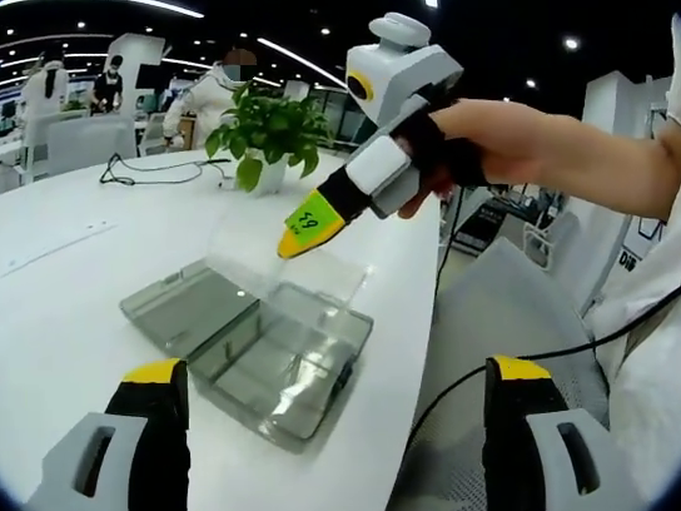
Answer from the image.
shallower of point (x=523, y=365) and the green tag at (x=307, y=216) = point (x=523, y=365)
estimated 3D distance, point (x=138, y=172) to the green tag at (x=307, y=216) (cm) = 85.5
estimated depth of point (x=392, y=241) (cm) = 62.8
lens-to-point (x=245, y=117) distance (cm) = 59.5
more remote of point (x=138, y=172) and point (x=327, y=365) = point (x=138, y=172)
